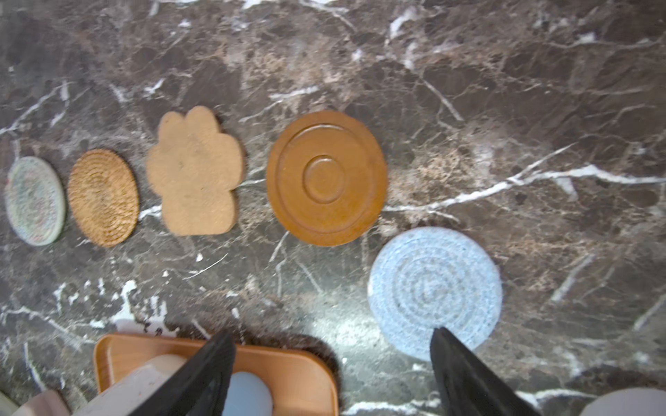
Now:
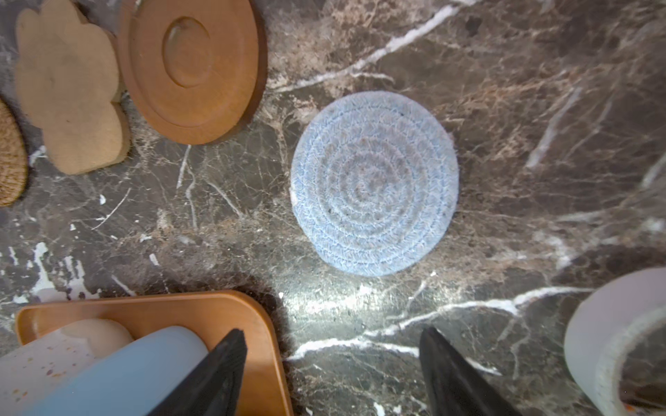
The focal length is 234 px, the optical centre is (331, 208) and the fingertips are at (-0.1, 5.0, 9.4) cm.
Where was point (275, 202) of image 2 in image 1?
[352, 288]
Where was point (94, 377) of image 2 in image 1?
out of view
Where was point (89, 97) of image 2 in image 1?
[211, 183]
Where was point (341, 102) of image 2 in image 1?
[419, 231]
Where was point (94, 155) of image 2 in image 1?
[204, 226]
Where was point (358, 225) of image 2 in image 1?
[420, 320]
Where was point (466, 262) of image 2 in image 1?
[500, 360]
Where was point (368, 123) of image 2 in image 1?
[438, 249]
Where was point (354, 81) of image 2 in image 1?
[428, 215]
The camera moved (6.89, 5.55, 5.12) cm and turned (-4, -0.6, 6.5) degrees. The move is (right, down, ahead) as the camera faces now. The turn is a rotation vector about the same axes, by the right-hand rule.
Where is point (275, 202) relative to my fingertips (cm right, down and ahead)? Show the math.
Match in image 1: (352, 288)
Lens distortion: small
With the camera's turn undone = (352, 288) rotated by (4, 0.6, -6.5) degrees = (362, 267)
Disparity in x = 362 - 275 = 87 px
Pixels from centre = 362 - 331 = 31 px
Depth = (focal length * move right - pixels from centre * move ahead) / disparity = (234 * 6.89 - 31 * 5.12) / 87 = (1612.26 - 158.72) / 87 = 1453.54 / 87 = 16.7 cm
Right of the camera = (x - centre x) * depth / focal length = (275 - 331) * 16.7 / 234 = -4.0 cm
Down from the camera = (y - centre y) * depth / focal length = (202 - 208) * 16.7 / 234 = -0.4 cm
Offset = (right, down, depth) - fingertips = (-4.0, -0.4, 16.7) - (-0.1, 5.0, 9.4) = (-3.9, -5.4, 7.3) cm
Would closing now pinch that exact spot? no
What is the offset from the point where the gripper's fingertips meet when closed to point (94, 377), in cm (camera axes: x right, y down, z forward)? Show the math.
Match in image 1: out of view, so can't triangulate
Depth by eye: about 14.9 cm
Right of the camera: about -15.2 cm
Down from the camera: about 10.1 cm
Offset = (right, down, depth) - fingertips = (-15.2, 10.1, 14.9) - (-0.1, 5.0, 9.4) = (-15.1, 5.1, 5.5) cm
Would closing now pinch that exact spot? no
